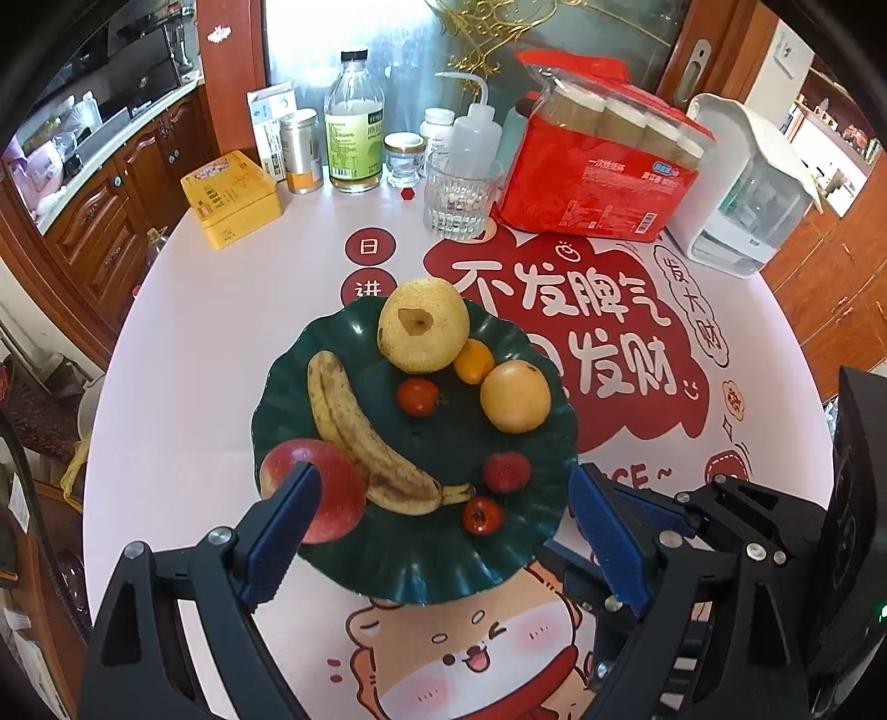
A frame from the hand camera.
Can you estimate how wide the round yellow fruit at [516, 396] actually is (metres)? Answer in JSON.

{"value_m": 0.050}

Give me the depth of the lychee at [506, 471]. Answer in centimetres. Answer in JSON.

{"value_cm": 22.0}

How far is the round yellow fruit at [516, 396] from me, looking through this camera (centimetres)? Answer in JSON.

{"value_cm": 22.9}

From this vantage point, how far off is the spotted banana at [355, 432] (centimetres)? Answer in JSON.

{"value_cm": 21.5}

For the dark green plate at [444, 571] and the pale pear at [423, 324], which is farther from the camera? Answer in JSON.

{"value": "pale pear"}

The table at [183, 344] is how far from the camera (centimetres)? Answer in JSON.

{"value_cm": 26.7}

